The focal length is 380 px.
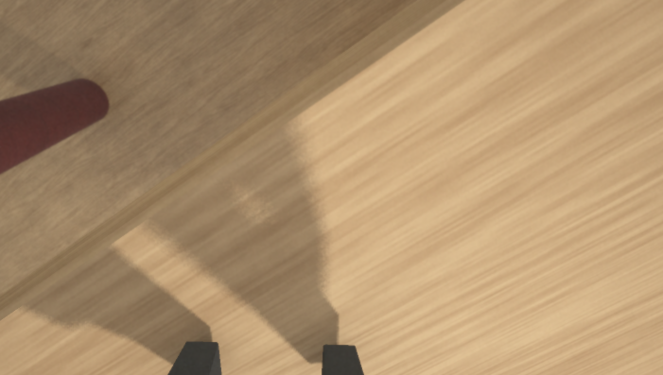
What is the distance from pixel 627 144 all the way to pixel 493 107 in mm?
40

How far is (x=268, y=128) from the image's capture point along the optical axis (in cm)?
9.4

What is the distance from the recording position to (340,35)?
0.787m

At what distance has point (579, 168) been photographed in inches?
4.21

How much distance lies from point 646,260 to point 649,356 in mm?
45

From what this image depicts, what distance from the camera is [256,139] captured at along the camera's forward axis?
9.4 cm

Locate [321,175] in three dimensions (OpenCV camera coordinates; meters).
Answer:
(-0.003, -0.003, 0.099)

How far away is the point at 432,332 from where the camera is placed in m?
0.125

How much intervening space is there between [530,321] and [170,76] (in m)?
0.808

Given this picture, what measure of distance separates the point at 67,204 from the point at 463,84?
1000mm

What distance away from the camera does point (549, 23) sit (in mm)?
91

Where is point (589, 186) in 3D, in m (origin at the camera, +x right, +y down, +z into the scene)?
(0.071, 0.000, 0.110)

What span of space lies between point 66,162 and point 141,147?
0.557ft

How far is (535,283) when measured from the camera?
0.122 meters

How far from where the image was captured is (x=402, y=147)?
0.099m

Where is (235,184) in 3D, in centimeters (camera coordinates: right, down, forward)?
(-2.5, -0.1, 9.7)

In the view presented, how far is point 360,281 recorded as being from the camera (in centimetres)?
11.4
